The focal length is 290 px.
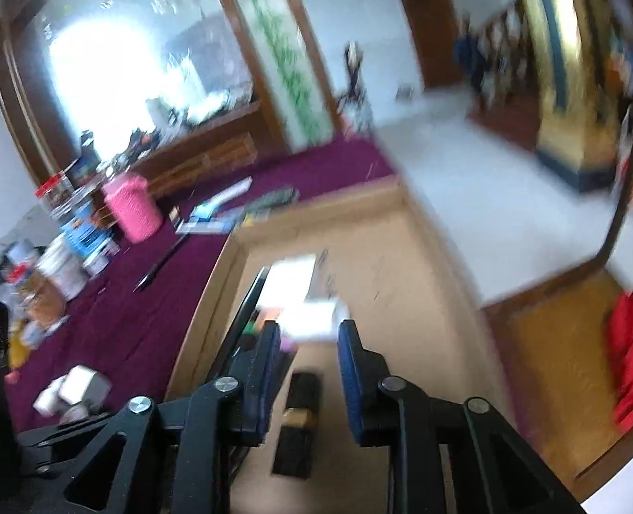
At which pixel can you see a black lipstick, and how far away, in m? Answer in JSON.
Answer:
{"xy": [301, 413], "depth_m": 0.150}

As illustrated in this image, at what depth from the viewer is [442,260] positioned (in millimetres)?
193

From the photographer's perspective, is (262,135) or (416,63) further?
(416,63)

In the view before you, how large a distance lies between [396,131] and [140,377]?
3.198m

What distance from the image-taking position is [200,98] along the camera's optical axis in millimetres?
1134

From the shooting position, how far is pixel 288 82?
111.4 cm

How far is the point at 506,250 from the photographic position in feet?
3.884

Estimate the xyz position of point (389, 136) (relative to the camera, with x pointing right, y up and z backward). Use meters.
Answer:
(0.768, 1.255, -2.760)

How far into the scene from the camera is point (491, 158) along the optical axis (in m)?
1.869

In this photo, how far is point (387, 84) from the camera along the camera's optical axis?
3862 mm

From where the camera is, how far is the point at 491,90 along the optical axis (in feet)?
7.760

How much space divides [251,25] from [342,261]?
4.036 ft

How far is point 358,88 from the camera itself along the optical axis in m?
2.722

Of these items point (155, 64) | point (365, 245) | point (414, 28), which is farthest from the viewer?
point (414, 28)

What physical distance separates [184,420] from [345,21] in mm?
4772

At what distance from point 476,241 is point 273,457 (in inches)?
56.54

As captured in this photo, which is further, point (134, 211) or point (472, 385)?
point (134, 211)

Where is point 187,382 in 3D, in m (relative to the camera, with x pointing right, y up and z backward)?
(-0.100, -0.098, -0.194)
